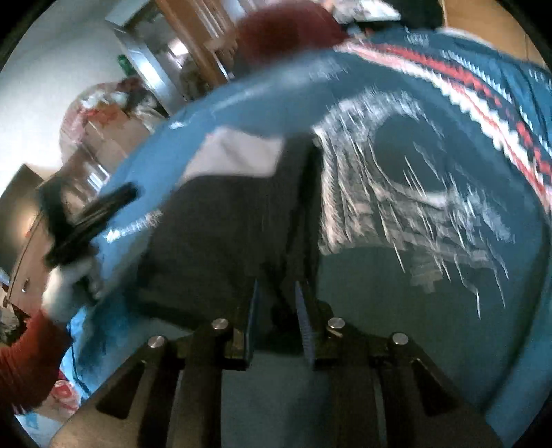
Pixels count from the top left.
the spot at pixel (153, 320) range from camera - 20.8 cm.
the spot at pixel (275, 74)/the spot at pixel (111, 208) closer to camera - The spot at pixel (111, 208).
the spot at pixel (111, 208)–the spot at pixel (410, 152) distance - 35.9 cm.
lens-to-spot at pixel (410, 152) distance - 18.4 cm.
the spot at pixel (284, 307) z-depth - 16.2 cm.
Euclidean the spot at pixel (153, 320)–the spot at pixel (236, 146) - 28.5 cm.
